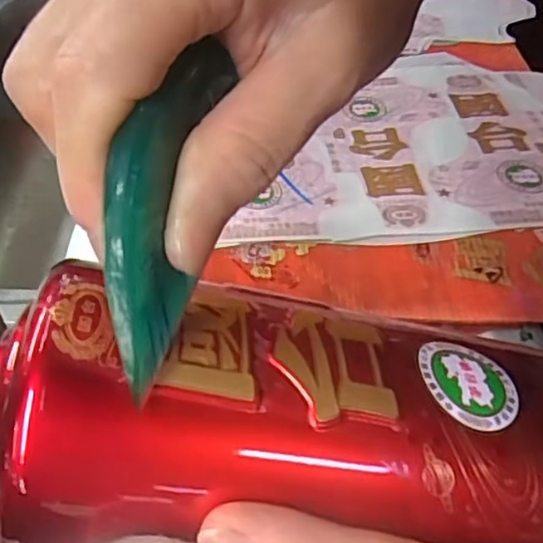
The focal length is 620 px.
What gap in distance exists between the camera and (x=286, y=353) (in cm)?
16.7

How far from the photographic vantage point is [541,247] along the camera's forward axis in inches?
13.79

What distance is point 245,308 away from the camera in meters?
0.174

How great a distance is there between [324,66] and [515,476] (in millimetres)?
113

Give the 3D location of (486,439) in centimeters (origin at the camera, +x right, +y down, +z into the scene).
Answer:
(5.3, 4.0, 17.5)

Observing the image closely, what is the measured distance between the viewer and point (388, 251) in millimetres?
345

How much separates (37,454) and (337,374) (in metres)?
0.078

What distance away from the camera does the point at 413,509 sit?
0.571ft

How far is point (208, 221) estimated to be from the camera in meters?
0.137

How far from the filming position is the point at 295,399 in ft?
0.529

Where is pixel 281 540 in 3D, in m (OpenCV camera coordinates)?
(0.001, 0.057, 0.148)

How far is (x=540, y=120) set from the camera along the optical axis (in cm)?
41.6

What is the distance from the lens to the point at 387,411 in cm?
16.8

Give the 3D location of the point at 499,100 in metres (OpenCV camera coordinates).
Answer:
(0.153, -0.119, 0.433)
